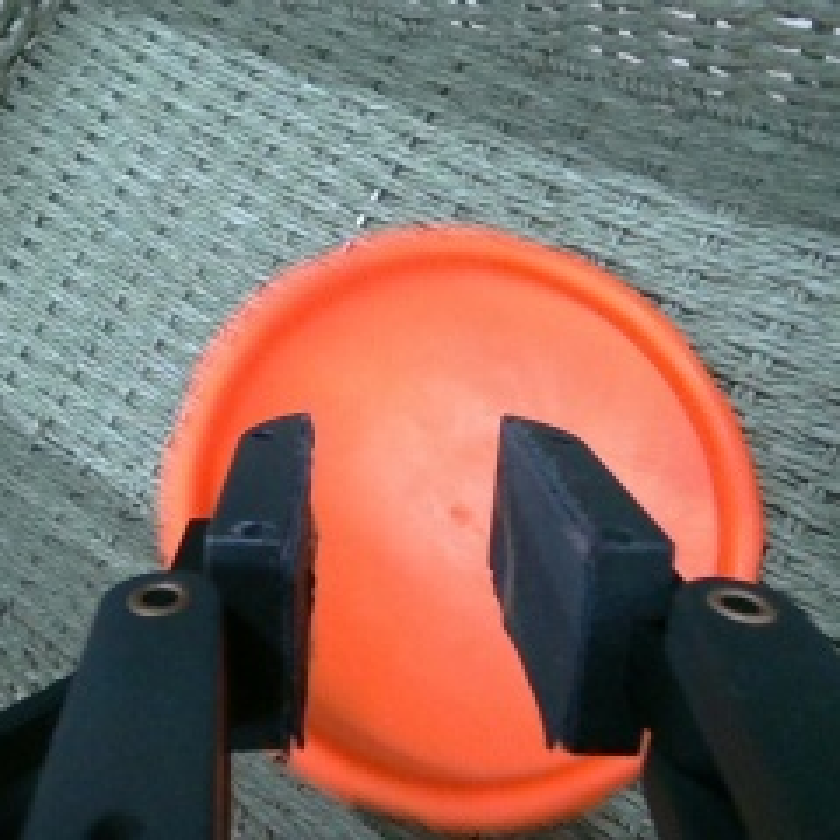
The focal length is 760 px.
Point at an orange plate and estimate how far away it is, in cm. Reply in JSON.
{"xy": [449, 327], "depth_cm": 21.3}
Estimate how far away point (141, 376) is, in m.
0.271
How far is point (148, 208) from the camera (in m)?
0.288
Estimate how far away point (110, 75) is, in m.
0.312
